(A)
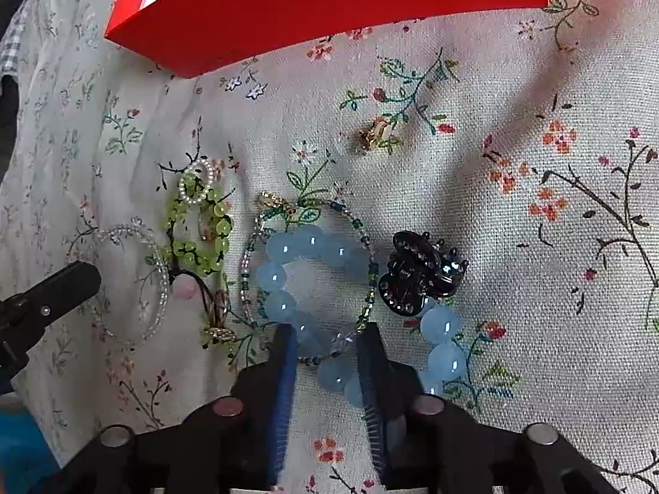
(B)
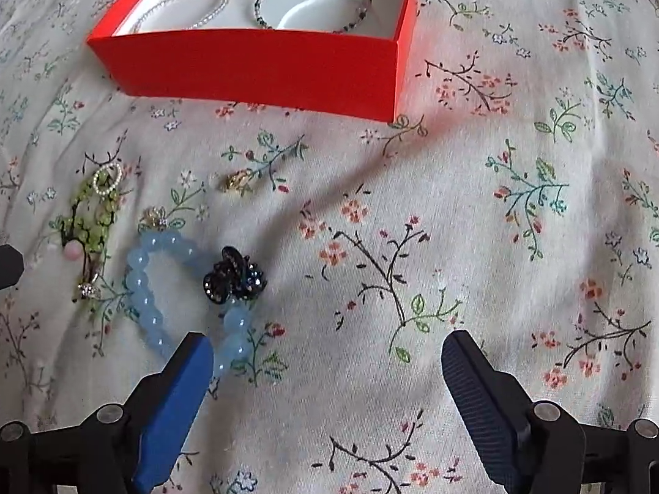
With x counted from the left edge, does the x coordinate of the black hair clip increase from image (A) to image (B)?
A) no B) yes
A)

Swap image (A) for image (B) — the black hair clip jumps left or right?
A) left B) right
A)

